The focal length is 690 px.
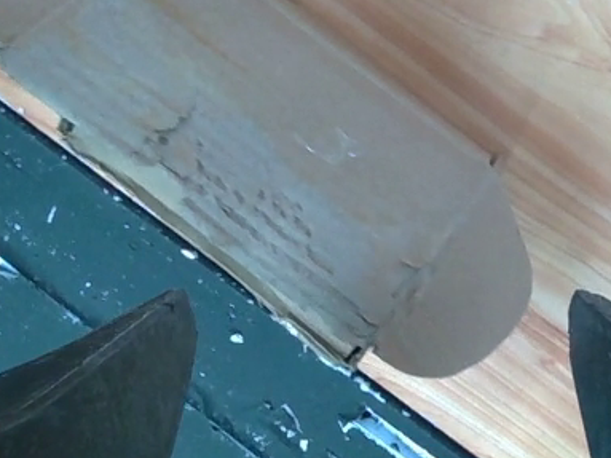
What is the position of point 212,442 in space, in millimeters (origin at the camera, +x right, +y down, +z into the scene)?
(-42, 100, 326)

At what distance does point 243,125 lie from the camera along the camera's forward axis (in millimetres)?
161

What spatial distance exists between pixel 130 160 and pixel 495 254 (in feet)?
0.293

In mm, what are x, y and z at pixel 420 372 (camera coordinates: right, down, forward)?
(28, 34, 162)

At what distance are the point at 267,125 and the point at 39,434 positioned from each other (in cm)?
9.1

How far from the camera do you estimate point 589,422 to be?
129 millimetres

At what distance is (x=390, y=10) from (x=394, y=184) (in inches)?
5.20

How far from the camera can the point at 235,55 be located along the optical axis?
0.168 metres

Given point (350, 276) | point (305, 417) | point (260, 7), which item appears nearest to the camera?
point (350, 276)

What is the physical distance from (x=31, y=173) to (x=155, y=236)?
0.068 m

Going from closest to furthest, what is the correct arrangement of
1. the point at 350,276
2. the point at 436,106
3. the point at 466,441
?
the point at 350,276 → the point at 436,106 → the point at 466,441

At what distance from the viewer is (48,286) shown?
13.45 inches

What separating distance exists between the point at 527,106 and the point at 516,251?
0.337ft

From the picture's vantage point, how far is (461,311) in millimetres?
162

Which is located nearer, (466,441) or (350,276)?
(350,276)

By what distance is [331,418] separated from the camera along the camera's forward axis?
30.9cm

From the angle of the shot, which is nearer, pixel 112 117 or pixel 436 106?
pixel 112 117

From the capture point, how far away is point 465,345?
6.54 inches

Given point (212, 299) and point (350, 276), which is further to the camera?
point (212, 299)

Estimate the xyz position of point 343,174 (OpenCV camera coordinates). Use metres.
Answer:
(0.009, -0.013, 0.159)

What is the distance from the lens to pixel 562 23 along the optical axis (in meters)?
0.247

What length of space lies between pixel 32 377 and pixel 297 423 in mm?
227

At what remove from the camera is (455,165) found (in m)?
0.166
